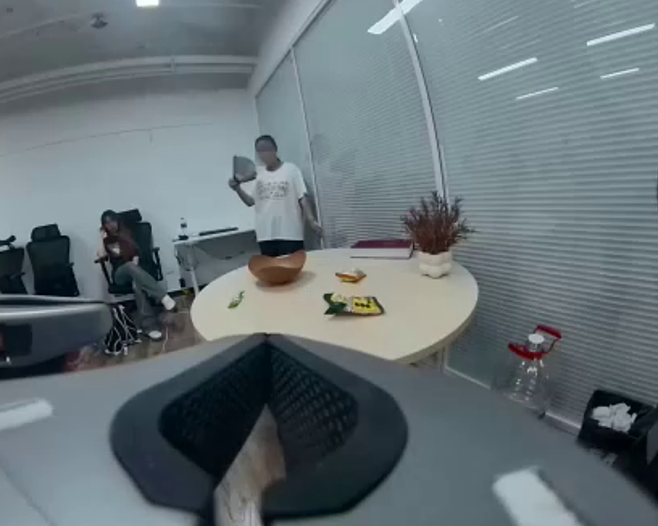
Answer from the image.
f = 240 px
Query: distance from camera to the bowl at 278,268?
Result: 83 centimeters
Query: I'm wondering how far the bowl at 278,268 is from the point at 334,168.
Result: 112 centimeters
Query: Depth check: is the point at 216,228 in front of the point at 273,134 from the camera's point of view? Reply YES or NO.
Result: NO
